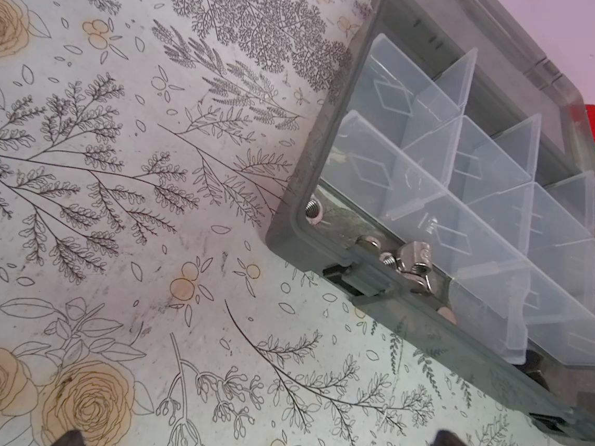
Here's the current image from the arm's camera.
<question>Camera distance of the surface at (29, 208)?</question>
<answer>Roughly 15.2 cm from the viewpoint.</answer>
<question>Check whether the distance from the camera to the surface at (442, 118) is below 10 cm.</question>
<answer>No.</answer>
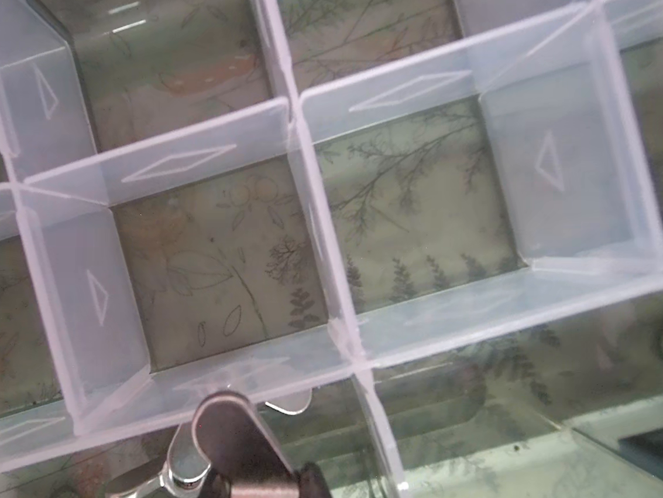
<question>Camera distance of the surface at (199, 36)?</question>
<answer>Roughly 14.8 cm from the viewpoint.</answer>
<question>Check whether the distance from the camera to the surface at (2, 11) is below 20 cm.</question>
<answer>Yes.</answer>
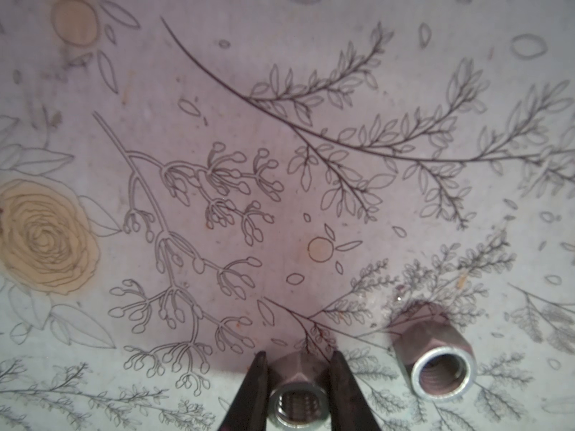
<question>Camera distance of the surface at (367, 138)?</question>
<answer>Roughly 7.6 cm from the viewpoint.</answer>
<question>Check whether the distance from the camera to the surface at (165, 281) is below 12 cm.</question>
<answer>Yes.</answer>
